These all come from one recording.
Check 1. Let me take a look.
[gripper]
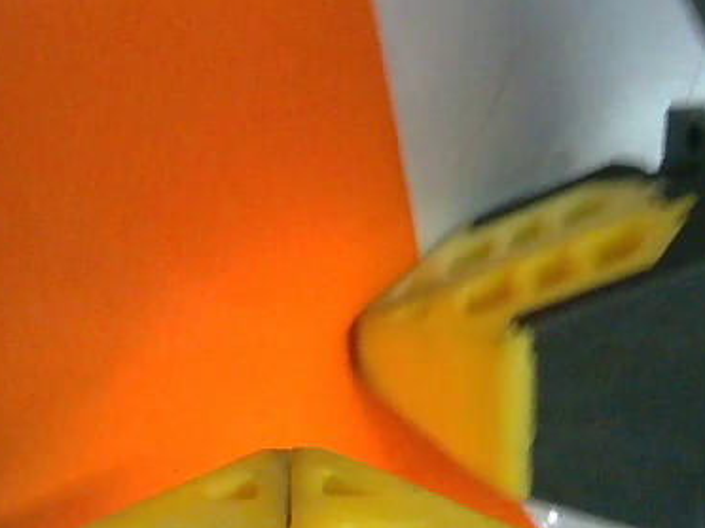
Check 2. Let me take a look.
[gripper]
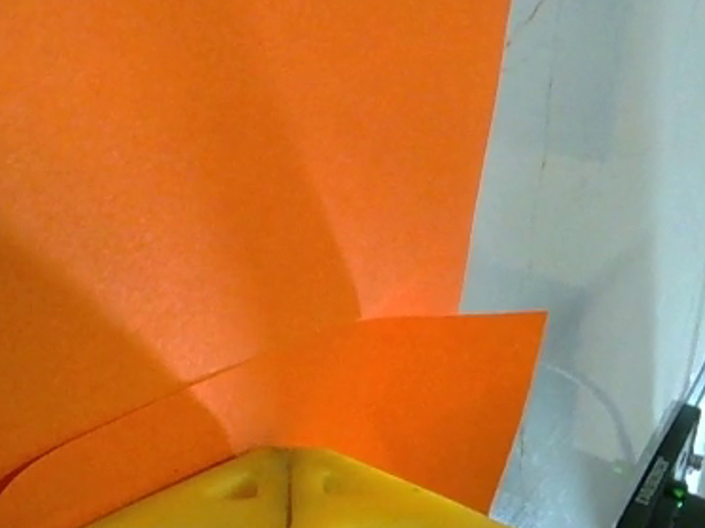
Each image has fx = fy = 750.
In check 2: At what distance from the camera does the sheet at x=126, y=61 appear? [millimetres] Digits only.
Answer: 63
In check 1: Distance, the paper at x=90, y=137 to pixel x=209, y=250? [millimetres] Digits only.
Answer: 30
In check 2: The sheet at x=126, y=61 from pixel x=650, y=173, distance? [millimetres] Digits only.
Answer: 220
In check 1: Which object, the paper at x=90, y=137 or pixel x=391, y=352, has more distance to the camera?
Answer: pixel x=391, y=352
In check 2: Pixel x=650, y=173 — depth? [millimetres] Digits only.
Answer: 250
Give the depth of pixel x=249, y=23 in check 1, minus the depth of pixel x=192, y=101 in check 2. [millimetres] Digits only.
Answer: 46
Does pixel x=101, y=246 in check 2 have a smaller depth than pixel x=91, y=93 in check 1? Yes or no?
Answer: yes
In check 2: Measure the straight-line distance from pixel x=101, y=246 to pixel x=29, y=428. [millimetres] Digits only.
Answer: 17
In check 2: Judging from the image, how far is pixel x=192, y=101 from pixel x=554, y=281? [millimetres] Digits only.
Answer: 135
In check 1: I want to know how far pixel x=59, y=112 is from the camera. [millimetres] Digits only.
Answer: 98
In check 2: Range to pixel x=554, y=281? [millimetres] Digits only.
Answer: 188
